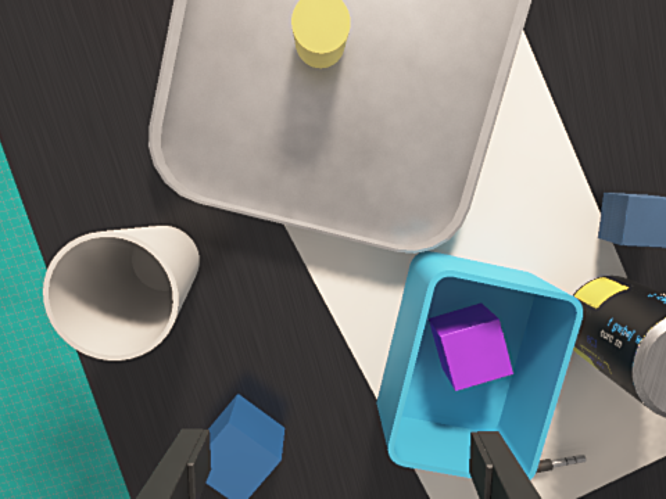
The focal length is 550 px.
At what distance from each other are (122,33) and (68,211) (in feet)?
0.456

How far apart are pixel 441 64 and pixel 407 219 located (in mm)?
119

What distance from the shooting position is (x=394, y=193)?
42.9 centimetres

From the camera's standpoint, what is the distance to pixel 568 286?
450mm

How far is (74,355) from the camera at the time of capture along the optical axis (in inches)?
55.20

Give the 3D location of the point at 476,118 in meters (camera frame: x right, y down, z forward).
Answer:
(0.110, -0.100, 0.422)

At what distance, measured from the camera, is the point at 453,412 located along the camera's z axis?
1.516 feet

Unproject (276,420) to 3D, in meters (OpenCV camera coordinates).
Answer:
(-0.047, 0.143, 0.463)

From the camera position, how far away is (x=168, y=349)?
44.9 cm

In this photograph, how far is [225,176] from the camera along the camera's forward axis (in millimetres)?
424

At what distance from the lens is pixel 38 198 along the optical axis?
426mm

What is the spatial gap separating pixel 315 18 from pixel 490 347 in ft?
0.844

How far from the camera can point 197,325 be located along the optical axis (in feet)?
1.465

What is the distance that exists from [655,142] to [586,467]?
28.0cm
